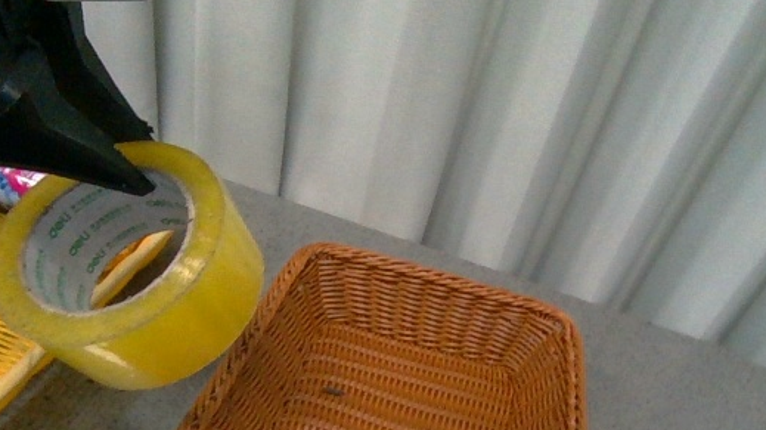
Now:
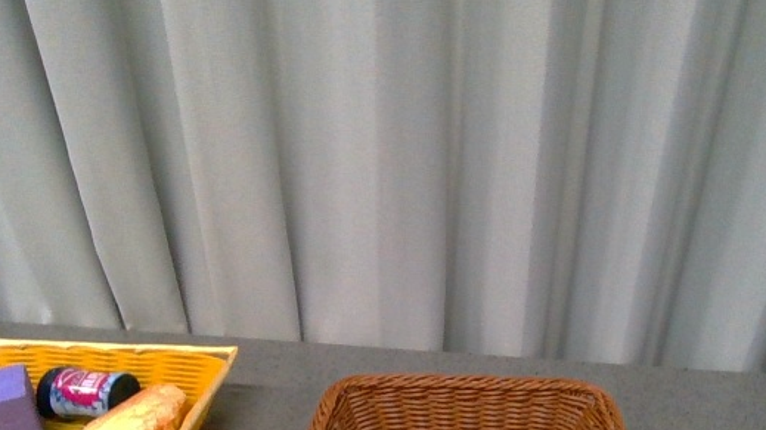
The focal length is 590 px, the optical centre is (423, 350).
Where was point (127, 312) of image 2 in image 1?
hidden
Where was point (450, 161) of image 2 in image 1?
[482, 43]
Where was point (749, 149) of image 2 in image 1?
out of view
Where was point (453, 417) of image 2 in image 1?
[419, 310]
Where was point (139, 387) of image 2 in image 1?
hidden
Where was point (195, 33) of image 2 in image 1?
out of view
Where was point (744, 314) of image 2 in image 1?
[721, 284]
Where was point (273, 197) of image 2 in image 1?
[283, 28]
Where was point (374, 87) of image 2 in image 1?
out of view
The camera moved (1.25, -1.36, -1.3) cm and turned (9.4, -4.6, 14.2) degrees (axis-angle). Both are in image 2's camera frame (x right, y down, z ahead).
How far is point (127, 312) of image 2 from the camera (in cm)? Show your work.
Match in image 1: hidden, so can't triangulate
Depth by eye ≈ 70.7 cm
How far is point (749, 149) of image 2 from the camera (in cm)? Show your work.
Match in image 1: out of view, so can't triangulate
Depth by eye ≈ 56.6 cm
